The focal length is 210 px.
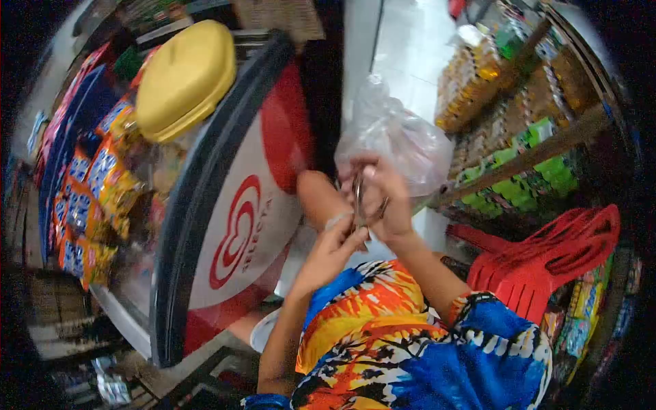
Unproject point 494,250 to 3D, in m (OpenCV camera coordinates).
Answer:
(0.600, 0.152, 0.565)

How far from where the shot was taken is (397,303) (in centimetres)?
34.5

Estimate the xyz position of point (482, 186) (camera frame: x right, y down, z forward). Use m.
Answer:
(0.566, -0.080, 0.611)

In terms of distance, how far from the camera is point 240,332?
67.5 centimetres

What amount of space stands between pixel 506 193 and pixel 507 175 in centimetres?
9.2

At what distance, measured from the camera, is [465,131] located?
0.899m

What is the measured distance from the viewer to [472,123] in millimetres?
822

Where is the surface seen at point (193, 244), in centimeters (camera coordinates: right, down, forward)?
(-18.8, 5.1, 24.9)

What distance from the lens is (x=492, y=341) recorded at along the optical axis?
0.119m

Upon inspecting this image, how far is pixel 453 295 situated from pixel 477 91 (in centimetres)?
93.8

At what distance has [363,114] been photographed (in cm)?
46.1

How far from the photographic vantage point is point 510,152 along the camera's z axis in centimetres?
46.0

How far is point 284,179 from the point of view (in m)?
0.602

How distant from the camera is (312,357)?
1.150 ft
